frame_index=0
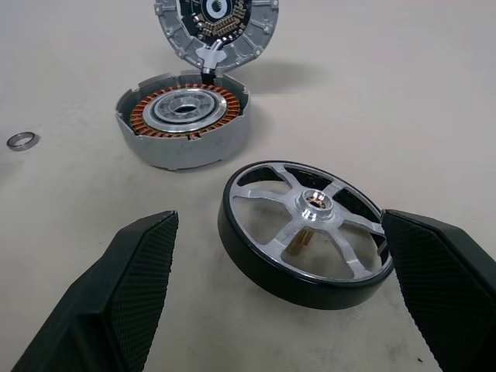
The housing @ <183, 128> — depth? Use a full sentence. The image puts the housing @ <183, 128> at a depth of 20.2 centimetres.
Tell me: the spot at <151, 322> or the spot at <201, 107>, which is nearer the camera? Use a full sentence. Depth-wise, of the spot at <151, 322> and the spot at <201, 107>, the nearer is the spot at <151, 322>.
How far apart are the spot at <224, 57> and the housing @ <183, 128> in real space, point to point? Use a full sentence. distance from the spot at <224, 57> to the housing @ <183, 128> is roughly 7.6 centimetres
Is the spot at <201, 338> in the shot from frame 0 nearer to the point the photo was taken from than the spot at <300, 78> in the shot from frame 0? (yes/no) yes
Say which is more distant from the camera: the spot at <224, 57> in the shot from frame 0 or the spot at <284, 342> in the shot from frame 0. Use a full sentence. When the spot at <224, 57> in the shot from frame 0 and the spot at <284, 342> in the shot from frame 0 are compared by camera distance, the farther is the spot at <224, 57> in the shot from frame 0.
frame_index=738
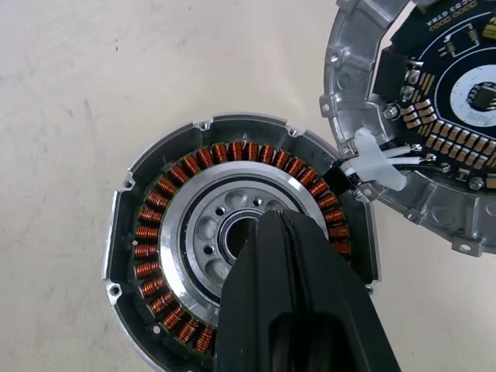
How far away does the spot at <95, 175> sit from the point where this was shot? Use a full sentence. Looking through the camera, the spot at <95, 175> is about 13.1 centimetres away.
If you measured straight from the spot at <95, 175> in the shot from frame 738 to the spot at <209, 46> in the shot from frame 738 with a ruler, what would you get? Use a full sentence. Going straight from the spot at <95, 175> in the shot from frame 738 to the spot at <209, 46> in the shot from frame 738 covers 8.6 centimetres.
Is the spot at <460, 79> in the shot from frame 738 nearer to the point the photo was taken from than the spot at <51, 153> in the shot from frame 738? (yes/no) yes
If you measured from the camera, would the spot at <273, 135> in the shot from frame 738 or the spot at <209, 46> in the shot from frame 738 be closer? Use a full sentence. The nearer to the camera, of the spot at <273, 135> in the shot from frame 738 and the spot at <209, 46> in the shot from frame 738, is the spot at <273, 135> in the shot from frame 738.
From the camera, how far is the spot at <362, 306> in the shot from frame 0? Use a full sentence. The spot at <362, 306> in the shot from frame 0 has a depth from the camera of 13.9 centimetres.
